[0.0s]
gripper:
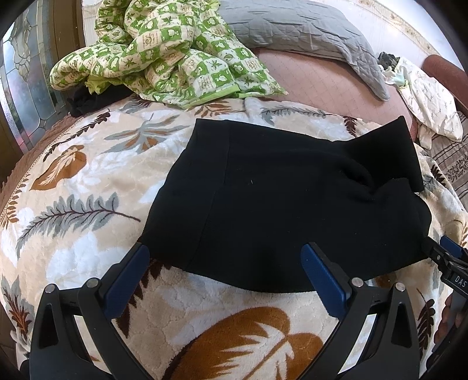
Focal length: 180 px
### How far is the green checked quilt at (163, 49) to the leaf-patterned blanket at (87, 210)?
About 13.2 inches.

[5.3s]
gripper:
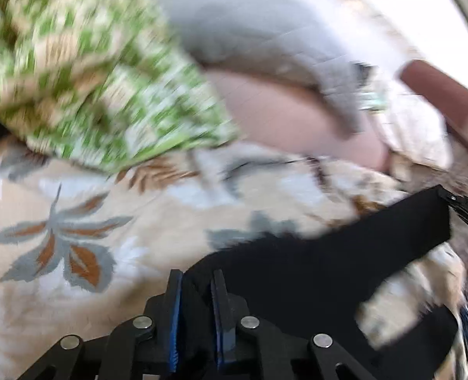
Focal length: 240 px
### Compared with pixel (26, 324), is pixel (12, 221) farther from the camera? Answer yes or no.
Yes.

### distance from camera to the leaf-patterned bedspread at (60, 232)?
About 7.8 inches.

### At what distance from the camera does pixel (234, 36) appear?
About 15.3 inches.

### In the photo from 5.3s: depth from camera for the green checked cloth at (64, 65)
About 7.5 inches.

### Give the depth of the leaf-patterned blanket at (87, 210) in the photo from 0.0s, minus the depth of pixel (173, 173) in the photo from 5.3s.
-6.2 inches.

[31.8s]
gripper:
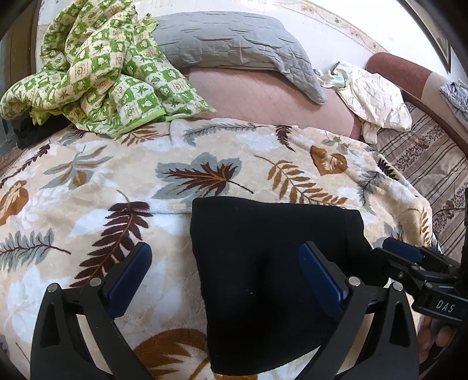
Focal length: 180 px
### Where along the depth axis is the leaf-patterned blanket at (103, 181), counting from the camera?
About 8.9 inches.

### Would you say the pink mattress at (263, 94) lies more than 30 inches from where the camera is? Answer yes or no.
No.

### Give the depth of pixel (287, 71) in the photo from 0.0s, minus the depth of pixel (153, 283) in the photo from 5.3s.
8.4 inches.

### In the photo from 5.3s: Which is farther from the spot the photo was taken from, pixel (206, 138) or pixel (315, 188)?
Pixel (315, 188).

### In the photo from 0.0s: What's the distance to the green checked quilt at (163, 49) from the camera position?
About 10.7 inches.

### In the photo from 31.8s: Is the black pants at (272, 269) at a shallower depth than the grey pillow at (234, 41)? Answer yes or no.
Yes.

